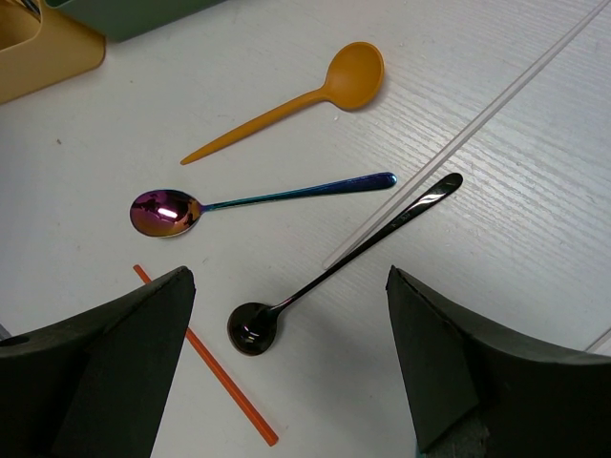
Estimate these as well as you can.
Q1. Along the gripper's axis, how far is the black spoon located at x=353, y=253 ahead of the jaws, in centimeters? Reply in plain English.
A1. Only counting the approach direction, the black spoon located at x=353, y=253 is forward of the fingertip plane by 7.4 cm.

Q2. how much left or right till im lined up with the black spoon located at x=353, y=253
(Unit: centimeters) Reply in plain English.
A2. The off-center distance of the black spoon located at x=353, y=253 from the gripper centerline is 3.9 cm right.

